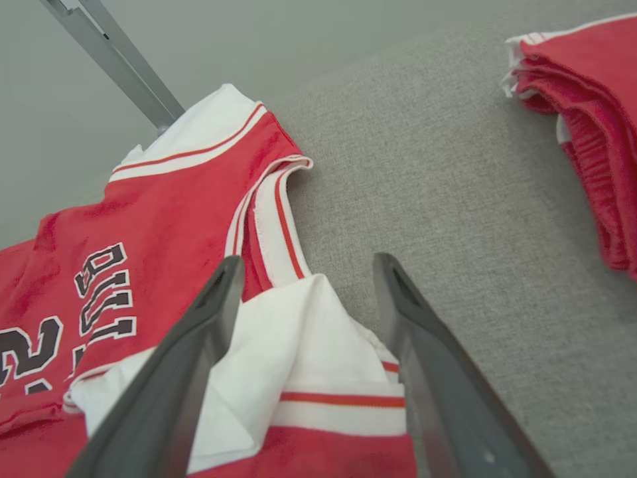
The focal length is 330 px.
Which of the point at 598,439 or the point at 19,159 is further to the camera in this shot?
the point at 19,159

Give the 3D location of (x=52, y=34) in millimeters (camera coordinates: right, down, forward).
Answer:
(-435, -336, 488)

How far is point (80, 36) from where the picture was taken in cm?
49.8

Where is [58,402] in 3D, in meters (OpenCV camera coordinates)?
(-0.150, 0.095, 0.175)

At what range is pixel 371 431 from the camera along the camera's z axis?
0.134 metres

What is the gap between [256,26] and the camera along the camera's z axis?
541mm

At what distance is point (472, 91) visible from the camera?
22.6 cm

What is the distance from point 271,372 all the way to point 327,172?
0.137 m

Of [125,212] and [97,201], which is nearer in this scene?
[125,212]

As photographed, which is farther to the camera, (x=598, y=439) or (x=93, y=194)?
(x=93, y=194)

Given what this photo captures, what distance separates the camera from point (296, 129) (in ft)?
0.870

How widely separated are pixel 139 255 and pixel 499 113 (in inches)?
9.72

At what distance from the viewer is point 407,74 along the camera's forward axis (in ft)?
0.863

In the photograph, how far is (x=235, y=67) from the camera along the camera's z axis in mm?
589

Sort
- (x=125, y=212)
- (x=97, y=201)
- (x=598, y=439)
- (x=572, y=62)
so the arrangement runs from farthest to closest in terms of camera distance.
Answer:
(x=97, y=201) > (x=125, y=212) > (x=572, y=62) > (x=598, y=439)

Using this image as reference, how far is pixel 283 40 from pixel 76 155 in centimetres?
50.9

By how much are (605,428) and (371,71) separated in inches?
10.83

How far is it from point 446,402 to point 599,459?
9.7 centimetres

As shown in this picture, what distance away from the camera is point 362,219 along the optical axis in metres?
0.192

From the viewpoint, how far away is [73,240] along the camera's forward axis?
0.242 m

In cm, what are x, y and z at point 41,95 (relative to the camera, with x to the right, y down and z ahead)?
(-51.7, -26.8, 56.1)

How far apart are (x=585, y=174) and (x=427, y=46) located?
194mm

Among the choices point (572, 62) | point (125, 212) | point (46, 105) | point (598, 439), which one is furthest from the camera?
point (46, 105)
